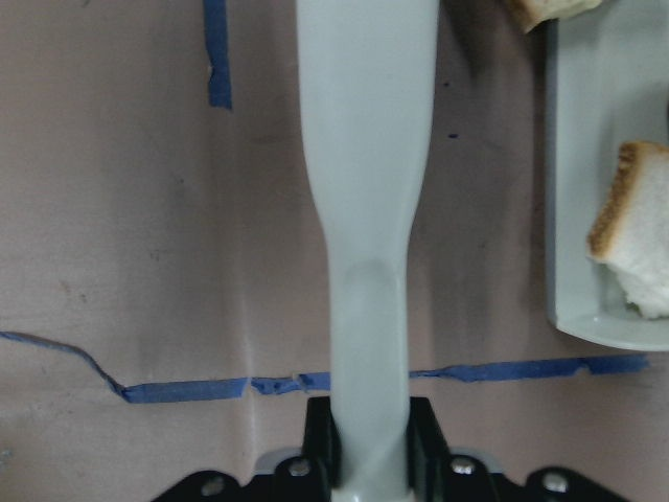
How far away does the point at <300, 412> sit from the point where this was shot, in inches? 9.7 in
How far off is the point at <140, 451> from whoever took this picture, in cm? 24.3 cm
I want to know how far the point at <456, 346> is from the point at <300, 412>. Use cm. 8.6 cm
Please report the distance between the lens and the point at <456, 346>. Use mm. 248 mm
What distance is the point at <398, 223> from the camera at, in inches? 5.6 in
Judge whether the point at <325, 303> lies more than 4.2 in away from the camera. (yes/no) Yes
